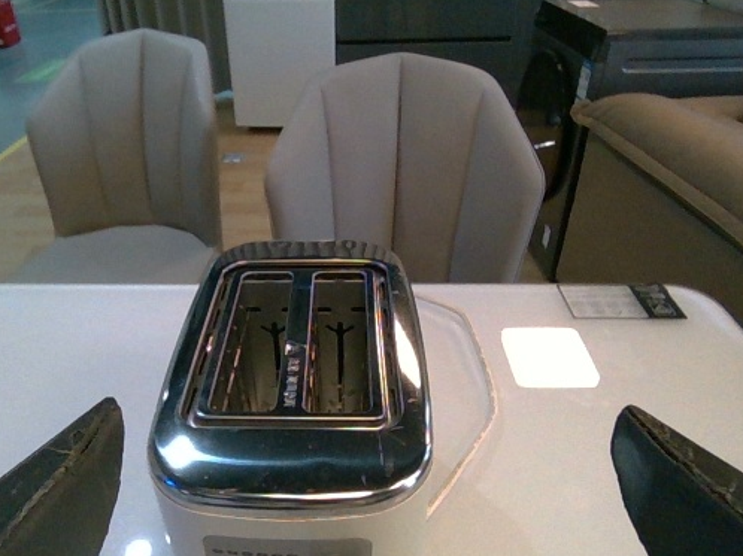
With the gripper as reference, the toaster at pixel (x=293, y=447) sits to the left.
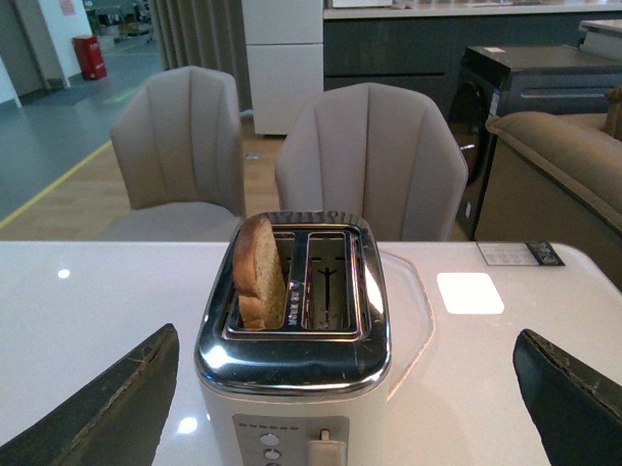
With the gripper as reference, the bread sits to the left.
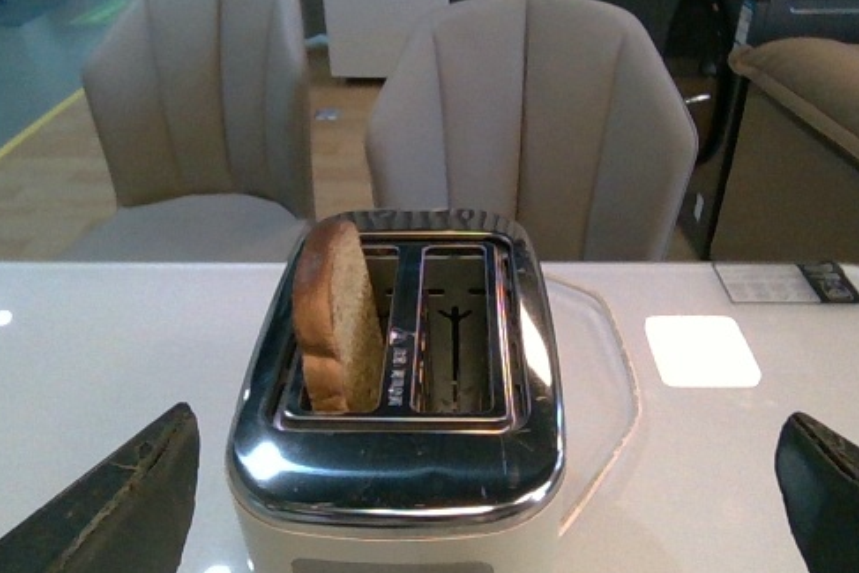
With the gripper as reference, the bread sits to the left.
